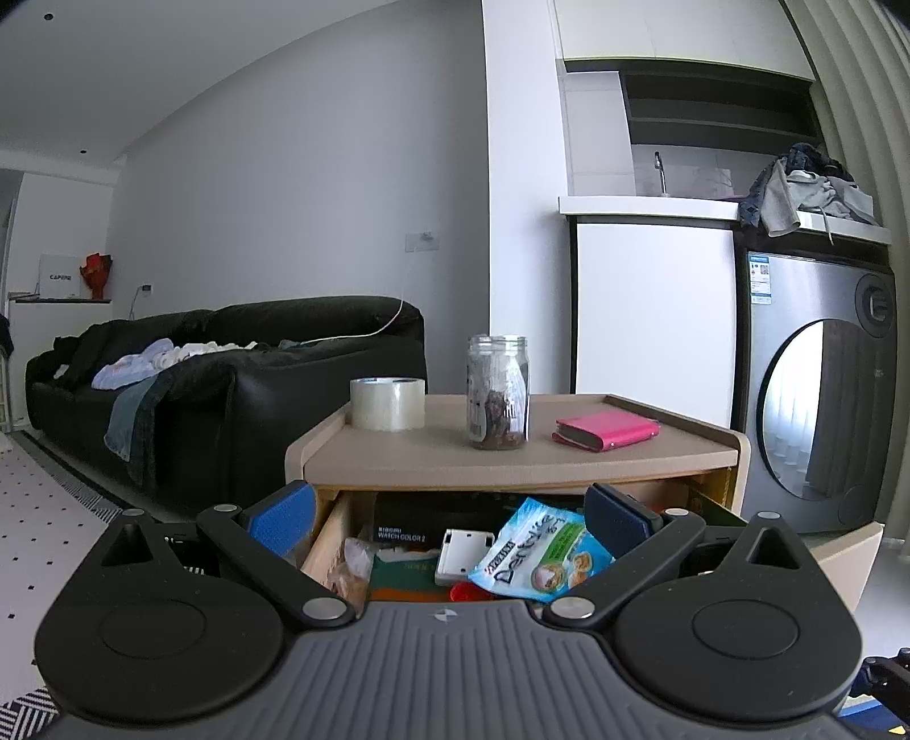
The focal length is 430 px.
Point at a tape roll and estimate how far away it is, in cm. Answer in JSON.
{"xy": [388, 403], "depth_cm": 48.8}
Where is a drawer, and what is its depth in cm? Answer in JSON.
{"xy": [336, 530], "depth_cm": 35.2}
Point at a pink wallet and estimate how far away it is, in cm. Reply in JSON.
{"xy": [607, 430], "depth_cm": 39.0}
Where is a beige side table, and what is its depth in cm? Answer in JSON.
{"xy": [398, 456], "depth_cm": 37.8}
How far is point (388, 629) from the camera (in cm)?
5.5
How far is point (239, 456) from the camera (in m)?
0.884
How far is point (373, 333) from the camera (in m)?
1.600
